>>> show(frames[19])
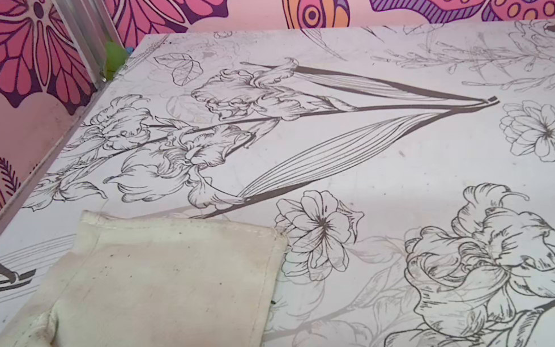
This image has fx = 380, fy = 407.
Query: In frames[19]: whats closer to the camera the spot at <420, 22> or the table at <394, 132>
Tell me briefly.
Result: the table at <394, 132>
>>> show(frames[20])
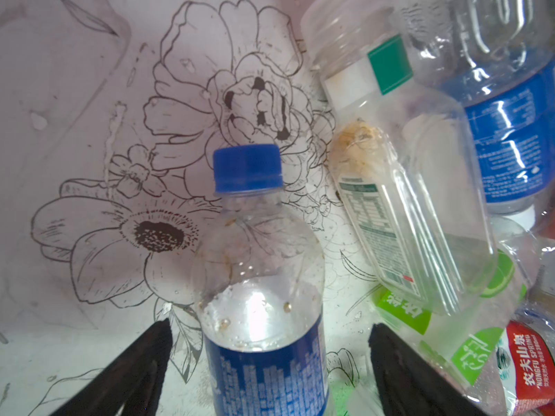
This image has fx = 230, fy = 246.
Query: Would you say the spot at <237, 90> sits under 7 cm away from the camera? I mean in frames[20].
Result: nope
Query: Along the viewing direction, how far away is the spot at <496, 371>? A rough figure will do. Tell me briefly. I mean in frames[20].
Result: It's roughly 22 cm from the lens.
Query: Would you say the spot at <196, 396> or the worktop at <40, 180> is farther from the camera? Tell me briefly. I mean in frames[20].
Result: The spot at <196, 396>, by depth.
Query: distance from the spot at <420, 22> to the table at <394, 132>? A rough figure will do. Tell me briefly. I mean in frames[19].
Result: About 19 cm.
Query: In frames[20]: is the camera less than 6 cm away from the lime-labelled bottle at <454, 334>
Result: nope
